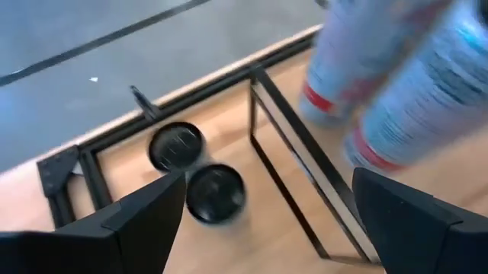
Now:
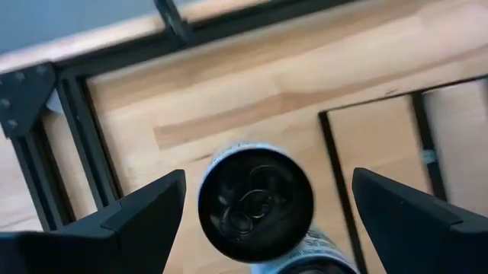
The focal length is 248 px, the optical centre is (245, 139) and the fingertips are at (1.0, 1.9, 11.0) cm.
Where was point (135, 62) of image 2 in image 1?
[127, 136]
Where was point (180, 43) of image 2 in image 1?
[152, 119]
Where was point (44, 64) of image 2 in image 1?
[72, 147]
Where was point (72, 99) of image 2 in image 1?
[88, 165]
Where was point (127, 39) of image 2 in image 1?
[121, 123]
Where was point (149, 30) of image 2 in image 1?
[135, 115]
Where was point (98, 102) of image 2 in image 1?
[105, 165]
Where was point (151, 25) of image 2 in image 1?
[135, 113]
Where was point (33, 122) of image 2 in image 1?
[62, 184]
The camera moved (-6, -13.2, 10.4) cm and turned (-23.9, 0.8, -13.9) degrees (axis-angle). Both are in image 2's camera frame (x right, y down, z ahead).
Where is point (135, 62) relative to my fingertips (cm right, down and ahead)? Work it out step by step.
In image 1: (127, 136)
Lens distortion: small
Corrected for the turn = (127, 136) rotated by (23.9, -0.8, 13.9) degrees = (126, -8)
Parallax in y = -8 − 62 = -70 px
Pixels from centre = -8 − 139 = -147 px
Depth = (focal length × move down − pixels from centre × move ahead) / parallax = (248 × (-13.2) − (-147) × 10.4) / (-70) = (-3273.6 − (-1528.8)) / (-70) = -1744.8 / (-70) = 24.9 cm
Right of the camera ≈ -11.2 cm
Down from the camera ≈ -7.8 cm
Offset = (right, down, depth) − fingertips = (-11.2, -7.8, 24.9) − (1.0, 1.9, 11.0) = (-12.2, -9.7, 13.9) cm
Between the fingers? no
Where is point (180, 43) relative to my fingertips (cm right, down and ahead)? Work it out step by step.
In image 1: (152, 119)
Lens distortion: small
Corrected for the turn = (152, 119) rotated by (23.9, -0.8, 13.9) degrees = (156, -23)
Parallax in y = -23 − 43 = -66 px
Pixels from centre = -23 − 139 = -162 px
Depth = (focal length × move down − pixels from centre × move ahead) / parallax = (248 × (-13.2) − (-162) × 10.4) / (-66) = (-3273.6 − (-1684.8)) / (-66) = -1588.8 / (-66) = 24.1 cm
Right of the camera = (x − centre x) × depth / focal length = (180 − 245) × 24.1 / 248 = -6.3 cm
Down from the camera = (y − centre y) × depth / focal length = (43 − 139) × 24.1 / 248 = -9.3 cm
Offset = (right, down, depth) − fingertips = (-6.3, -9.3, 24.1) − (1.0, 1.9, 11.0) = (-7.3, -11.2, 13.1) cm
Between the fingers? no
